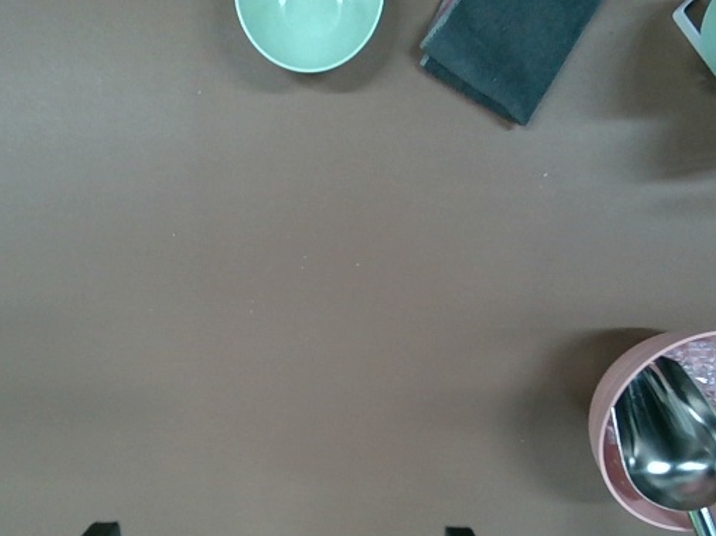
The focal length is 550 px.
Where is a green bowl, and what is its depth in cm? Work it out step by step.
Position in the image: (306, 34)
Edge pixels: (248, 36), (370, 36)
Apparent span = 370 - 248 = 122 px
Physical span ≈ 10.1 cm
Distance from the camera = focal length · physical span / apparent span = 550 · 10.1 / 122 = 45.5 cm
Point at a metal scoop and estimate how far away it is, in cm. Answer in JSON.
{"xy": [679, 451], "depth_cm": 50.7}
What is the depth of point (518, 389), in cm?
57.3
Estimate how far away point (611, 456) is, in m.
0.521
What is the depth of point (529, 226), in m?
0.527
